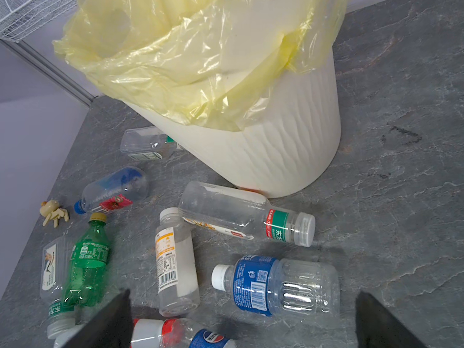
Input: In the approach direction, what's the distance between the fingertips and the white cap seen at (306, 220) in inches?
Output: about 8in
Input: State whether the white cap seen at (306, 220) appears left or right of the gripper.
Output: right
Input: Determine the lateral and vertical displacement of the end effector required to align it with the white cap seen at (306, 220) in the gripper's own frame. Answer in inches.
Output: right by 3in, then down by 5in
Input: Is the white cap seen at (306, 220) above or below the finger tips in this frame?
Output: above
